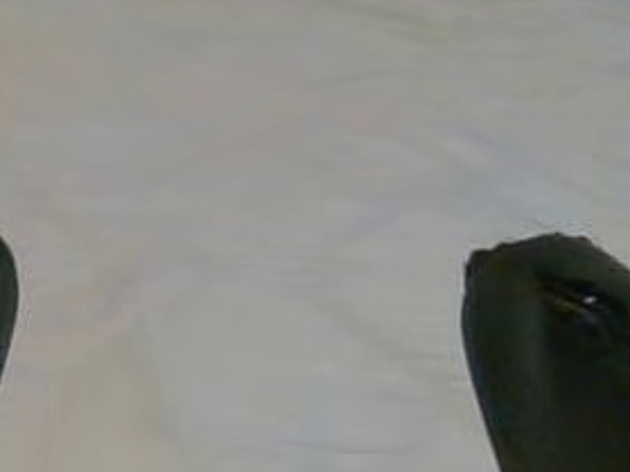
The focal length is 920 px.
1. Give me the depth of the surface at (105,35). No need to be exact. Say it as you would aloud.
Six hundred twenty-three millimetres
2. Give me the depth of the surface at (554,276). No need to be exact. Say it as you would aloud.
Ninety millimetres
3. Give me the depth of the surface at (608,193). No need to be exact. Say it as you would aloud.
Five hundred seven millimetres
